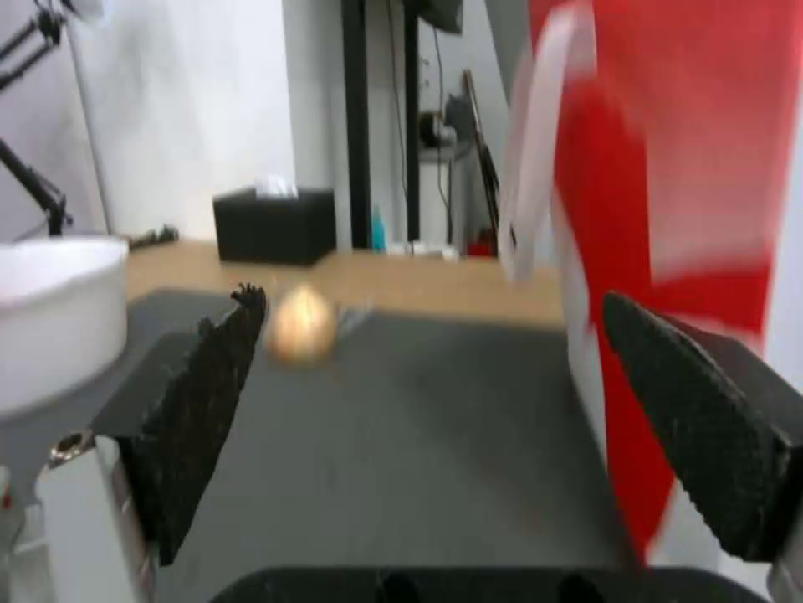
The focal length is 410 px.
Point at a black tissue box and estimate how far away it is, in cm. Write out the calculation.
Position in the image: (260, 229)
Opposite edges: (216, 224), (335, 228)
Apparent size = sqrt((335 - 216)^2 + (228 - 224)^2) = 119 px
Real size: about 22.5 cm
Distance from the camera = focal length * real size / apparent size = 410 * 22.5 / 119 = 77.5 cm
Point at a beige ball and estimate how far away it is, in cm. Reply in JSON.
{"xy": [302, 332], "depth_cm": 45.4}
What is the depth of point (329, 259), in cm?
80.2
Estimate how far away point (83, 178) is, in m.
0.955
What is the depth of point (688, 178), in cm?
18.2
